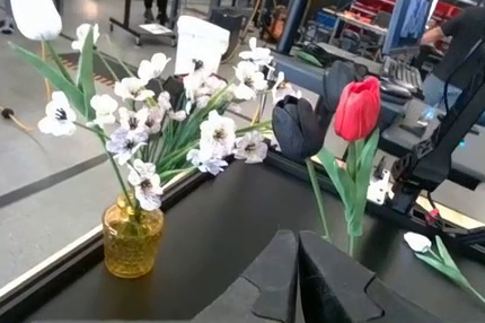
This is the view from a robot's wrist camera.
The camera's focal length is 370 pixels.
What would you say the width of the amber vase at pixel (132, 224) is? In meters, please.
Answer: About 0.066 m
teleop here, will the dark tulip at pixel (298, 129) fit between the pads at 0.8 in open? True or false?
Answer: False
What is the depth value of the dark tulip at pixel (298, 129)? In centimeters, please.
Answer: About 26.0 cm
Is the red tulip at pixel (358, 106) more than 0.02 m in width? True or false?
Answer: True
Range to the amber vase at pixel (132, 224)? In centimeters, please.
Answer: About 42.6 cm
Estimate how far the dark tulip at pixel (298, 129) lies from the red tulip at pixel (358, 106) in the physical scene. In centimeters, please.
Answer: About 4.6 cm
